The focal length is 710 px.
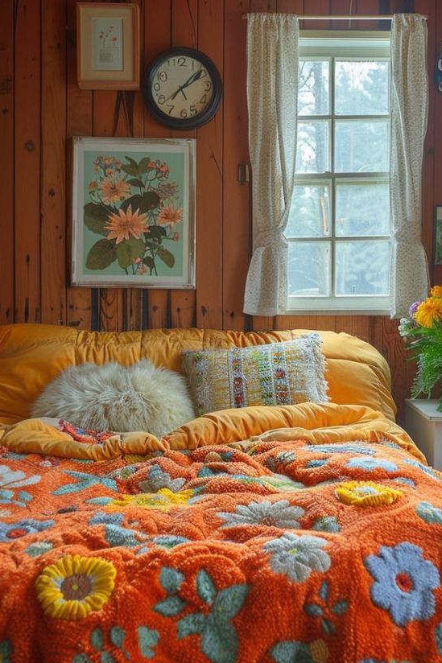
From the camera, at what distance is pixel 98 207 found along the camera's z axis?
10.1ft

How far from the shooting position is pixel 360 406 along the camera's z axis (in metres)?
2.58

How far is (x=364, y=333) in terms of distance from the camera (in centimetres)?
313

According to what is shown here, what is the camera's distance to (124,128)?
3104mm

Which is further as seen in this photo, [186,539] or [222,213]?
[222,213]

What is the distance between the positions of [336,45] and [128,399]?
1841mm

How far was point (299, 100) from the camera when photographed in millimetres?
3169

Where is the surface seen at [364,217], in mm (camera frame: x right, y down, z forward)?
(643, -510, 3182)

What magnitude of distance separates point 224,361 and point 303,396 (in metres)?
0.34

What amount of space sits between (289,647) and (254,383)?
4.97ft

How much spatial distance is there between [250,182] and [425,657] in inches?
91.0

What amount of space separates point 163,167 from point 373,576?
228cm

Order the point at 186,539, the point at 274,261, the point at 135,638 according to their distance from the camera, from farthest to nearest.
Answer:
the point at 274,261
the point at 186,539
the point at 135,638

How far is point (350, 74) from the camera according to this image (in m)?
3.17

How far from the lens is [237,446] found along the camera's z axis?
7.06ft

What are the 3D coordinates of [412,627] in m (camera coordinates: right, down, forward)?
(0.32, 0.49, 1.15)

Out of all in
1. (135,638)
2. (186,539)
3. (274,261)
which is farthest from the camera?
(274,261)

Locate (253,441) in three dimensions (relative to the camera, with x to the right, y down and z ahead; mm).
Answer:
(102, 349, 2227)

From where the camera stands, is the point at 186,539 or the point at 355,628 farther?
the point at 186,539

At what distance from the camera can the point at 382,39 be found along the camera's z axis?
312 cm

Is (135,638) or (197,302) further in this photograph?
(197,302)

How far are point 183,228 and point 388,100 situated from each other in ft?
3.48

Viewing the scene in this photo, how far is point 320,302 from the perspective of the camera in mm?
3160
